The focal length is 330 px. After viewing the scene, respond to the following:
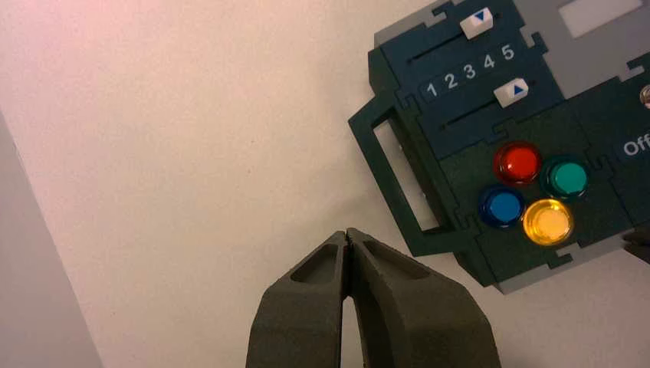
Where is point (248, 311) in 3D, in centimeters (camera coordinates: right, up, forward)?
(-7.9, -13.4, 35.0)

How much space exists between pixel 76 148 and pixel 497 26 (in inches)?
16.99

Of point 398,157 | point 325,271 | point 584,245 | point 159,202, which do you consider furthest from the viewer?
point 159,202

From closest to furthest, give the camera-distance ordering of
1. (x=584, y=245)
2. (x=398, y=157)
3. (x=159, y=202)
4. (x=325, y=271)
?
(x=325, y=271)
(x=584, y=245)
(x=398, y=157)
(x=159, y=202)

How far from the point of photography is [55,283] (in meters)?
0.377

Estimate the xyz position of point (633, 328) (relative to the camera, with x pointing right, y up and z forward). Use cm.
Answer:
(28.6, -13.2, 30.4)

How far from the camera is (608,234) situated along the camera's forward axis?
0.230 m

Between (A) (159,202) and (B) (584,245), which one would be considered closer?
(B) (584,245)

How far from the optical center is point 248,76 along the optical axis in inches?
13.32

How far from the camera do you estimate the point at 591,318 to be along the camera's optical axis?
1.013 feet

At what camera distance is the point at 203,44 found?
0.345m

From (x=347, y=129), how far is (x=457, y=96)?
11.2cm

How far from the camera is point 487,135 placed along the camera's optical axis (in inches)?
9.49

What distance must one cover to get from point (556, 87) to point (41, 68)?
51.1cm

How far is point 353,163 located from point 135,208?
242mm

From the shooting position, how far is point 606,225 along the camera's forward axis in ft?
0.755

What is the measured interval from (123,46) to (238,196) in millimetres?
210

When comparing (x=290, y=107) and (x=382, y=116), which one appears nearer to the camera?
(x=382, y=116)

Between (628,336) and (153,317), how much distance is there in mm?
472

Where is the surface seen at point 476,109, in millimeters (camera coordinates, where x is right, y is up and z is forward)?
(112, 56, 243)

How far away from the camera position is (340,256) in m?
0.108

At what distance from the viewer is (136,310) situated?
0.365 meters

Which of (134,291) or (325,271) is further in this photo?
(134,291)
